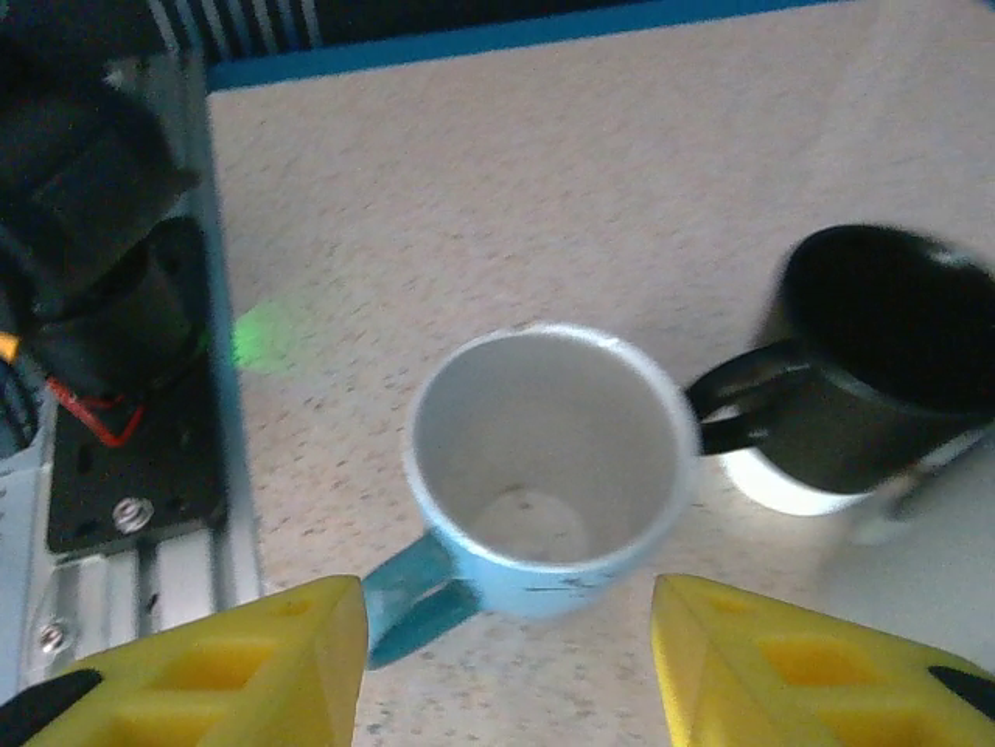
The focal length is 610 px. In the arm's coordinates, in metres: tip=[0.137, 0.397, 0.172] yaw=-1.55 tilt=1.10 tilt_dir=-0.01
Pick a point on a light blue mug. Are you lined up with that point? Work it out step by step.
Light blue mug: at (548, 467)
Where the gripper would land if it went straight down: (489, 735)
Error right in the image ~ 0.024 m
Error up in the image ~ 0.095 m
Image right, in the arm's axes = (cos(yaw), sin(yaw)) = (cos(-1.55), sin(-1.55)) = (0.021, -1.000)
Image up, in the arm's axes = (-sin(yaw), cos(yaw)) = (1.000, 0.021)
Move = error right * image right + error up * image up = 0.024 * (0.021, -1.000) + 0.095 * (1.000, 0.021) = (0.096, -0.022) m
Target = tip + move = (0.137, 0.397) + (0.096, -0.022) = (0.233, 0.375) m
Length of the move = sqrt(0.096**2 + (-0.022)**2) = 0.098 m
Lined up (within 0.02 m)? 0.098 >= 0.02, so no
